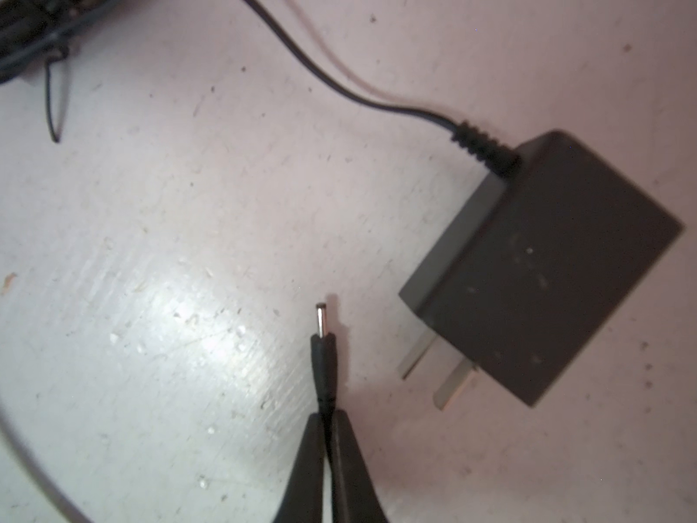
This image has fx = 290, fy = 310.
The distance between the camera and the surface at <152, 172> comes out to 9.0 cm.
The photo places the surface at <137, 281> at a depth of 9.3 cm.
The surface at <631, 79> appears at a camera distance of 8.9 cm.
Comparing the surface at <264, 264> with the surface at <528, 202>, the nearer to the camera is the surface at <528, 202>.
